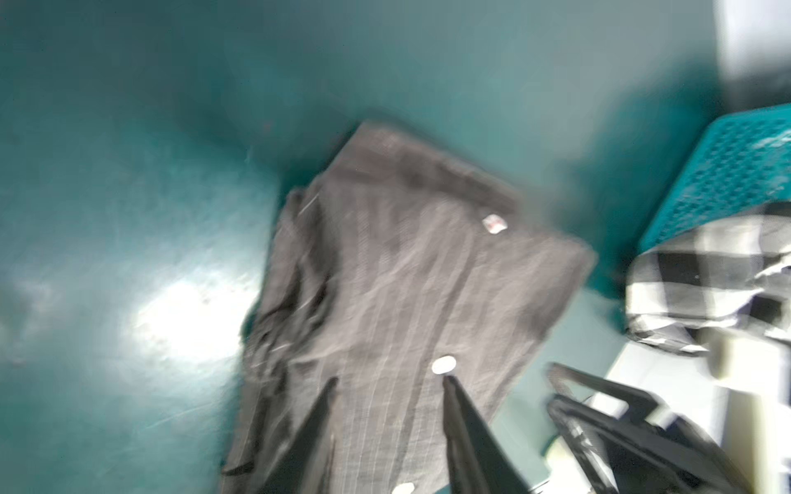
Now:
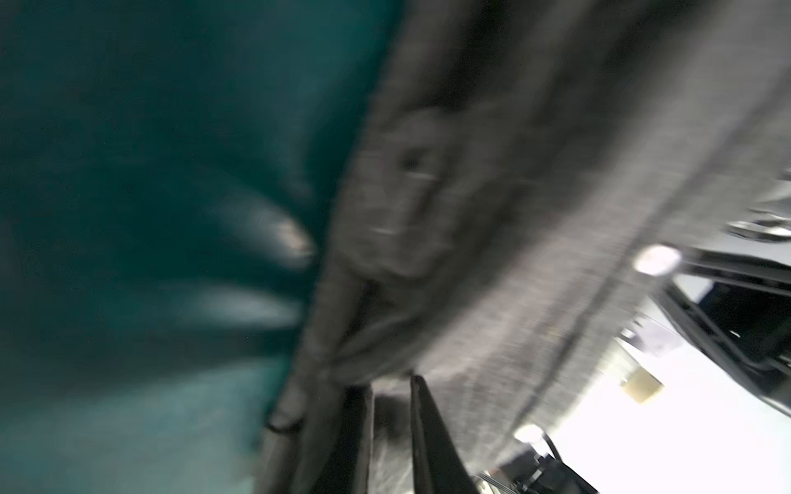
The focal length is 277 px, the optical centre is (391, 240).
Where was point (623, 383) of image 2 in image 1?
[585, 493]
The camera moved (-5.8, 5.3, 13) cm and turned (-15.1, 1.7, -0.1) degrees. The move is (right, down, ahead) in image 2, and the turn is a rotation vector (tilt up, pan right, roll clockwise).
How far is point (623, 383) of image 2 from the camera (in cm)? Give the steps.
Match in image 1: (585, 493)
Lens distortion: small, but non-square pixels can throw off triangulation
Depth by eye: about 45.1 cm
